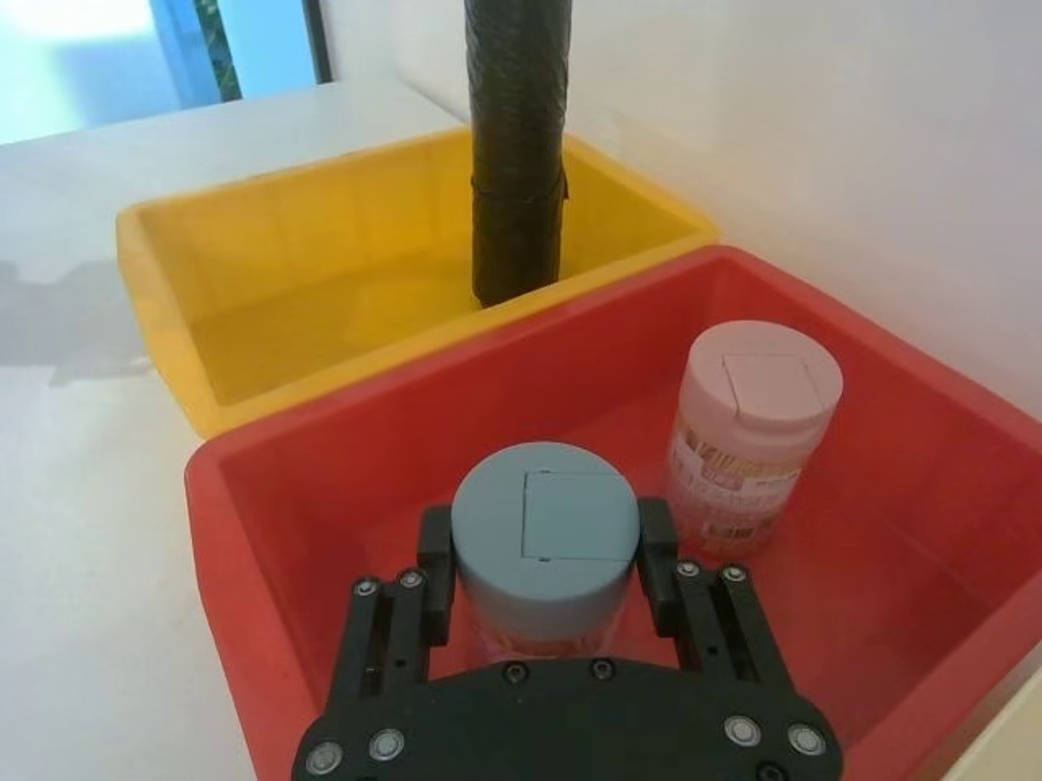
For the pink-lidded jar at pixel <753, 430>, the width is 4.5 cm.
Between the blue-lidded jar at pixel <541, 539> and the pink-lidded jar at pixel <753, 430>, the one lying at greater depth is the pink-lidded jar.
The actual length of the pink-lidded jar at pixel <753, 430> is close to 8.2 cm.
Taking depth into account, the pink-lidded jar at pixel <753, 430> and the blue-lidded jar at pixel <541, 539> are 7.8 cm apart.
